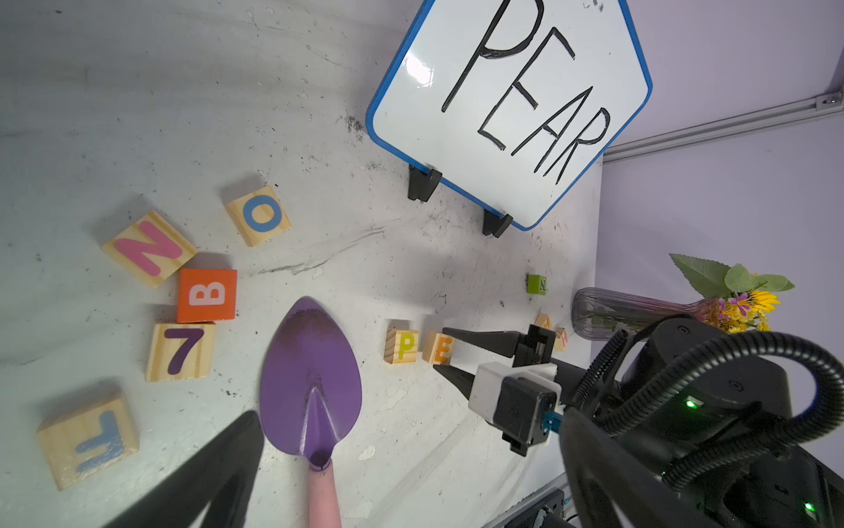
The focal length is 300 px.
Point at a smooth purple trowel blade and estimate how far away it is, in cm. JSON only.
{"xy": [309, 404], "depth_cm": 21.0}
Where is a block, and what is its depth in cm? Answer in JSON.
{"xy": [150, 248], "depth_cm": 16.2}
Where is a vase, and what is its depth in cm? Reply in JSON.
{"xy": [602, 309], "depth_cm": 59.3}
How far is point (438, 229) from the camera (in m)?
0.341
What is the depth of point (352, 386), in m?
0.231
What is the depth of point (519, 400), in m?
0.186
